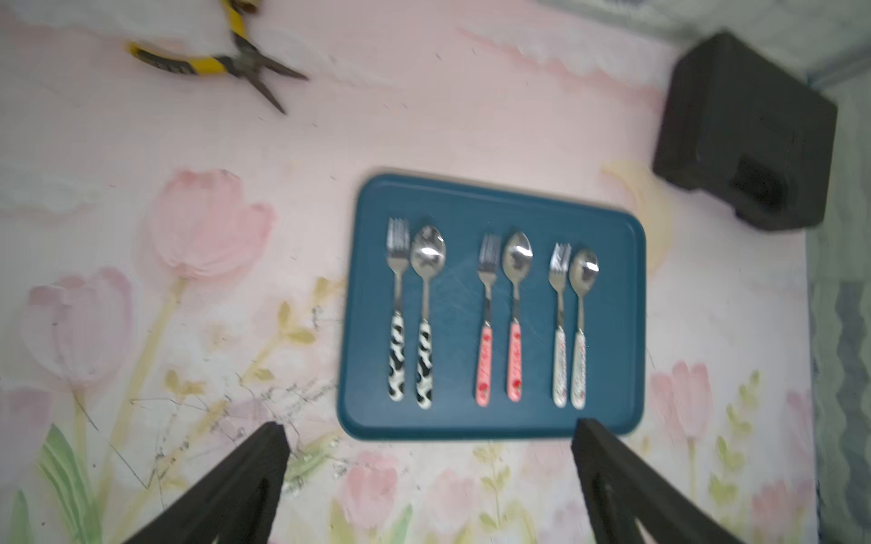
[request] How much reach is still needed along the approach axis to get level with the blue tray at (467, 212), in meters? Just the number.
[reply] 0.290
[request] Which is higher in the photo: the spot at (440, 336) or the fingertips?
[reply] the spot at (440, 336)
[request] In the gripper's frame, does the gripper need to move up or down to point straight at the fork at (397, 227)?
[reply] down
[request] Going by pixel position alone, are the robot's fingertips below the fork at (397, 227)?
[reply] yes
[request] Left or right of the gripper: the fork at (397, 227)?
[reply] left
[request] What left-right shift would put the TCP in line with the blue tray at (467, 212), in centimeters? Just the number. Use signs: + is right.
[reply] 4.3
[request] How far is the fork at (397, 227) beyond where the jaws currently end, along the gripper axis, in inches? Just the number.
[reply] 10.3
